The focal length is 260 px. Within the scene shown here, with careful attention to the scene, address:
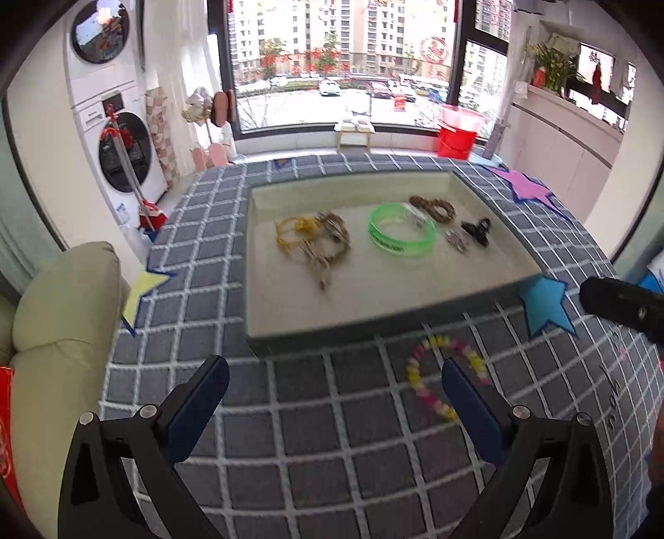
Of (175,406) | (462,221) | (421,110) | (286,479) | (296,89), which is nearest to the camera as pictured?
(175,406)

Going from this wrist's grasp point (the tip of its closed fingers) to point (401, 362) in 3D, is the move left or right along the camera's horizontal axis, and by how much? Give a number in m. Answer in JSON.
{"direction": "right", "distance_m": 0.051}

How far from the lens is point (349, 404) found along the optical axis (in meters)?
0.162

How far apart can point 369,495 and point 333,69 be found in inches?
83.25

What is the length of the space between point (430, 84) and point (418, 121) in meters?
0.355

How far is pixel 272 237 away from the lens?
26.8cm

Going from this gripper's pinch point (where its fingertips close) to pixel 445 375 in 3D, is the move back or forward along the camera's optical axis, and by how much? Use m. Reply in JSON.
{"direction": "back", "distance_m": 0.030}

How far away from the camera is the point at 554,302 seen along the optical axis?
21.4cm

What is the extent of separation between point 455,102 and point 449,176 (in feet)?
6.344

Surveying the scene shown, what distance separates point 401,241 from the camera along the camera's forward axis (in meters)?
0.241

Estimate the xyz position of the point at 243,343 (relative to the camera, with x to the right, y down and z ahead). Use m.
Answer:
(-0.073, 0.048, 0.192)

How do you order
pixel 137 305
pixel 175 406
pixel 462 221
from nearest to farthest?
pixel 175 406
pixel 137 305
pixel 462 221

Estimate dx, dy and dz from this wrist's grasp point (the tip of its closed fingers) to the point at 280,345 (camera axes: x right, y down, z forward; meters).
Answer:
(-0.037, 0.009, 0.041)

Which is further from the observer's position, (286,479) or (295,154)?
(295,154)

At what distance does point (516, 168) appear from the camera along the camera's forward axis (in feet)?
4.996

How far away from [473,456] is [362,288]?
0.549ft

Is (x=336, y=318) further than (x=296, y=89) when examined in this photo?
No

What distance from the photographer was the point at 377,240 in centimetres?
25.5

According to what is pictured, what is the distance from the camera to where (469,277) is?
0.233 metres

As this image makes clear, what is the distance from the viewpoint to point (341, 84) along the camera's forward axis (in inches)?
58.48

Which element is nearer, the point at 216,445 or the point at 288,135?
the point at 216,445

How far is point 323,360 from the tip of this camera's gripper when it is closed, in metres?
0.059

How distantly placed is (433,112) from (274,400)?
225.8cm

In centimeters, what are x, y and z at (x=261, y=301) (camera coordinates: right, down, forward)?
(-6.3, 1.5, 21.6)

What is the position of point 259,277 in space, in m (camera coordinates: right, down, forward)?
(-0.070, -0.006, 0.234)

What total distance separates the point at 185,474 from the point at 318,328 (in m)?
0.149

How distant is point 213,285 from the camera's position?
230 mm
